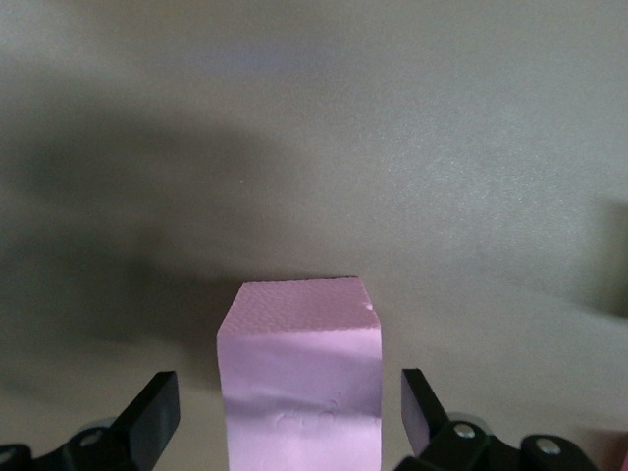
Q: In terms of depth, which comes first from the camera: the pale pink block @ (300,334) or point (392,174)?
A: the pale pink block @ (300,334)
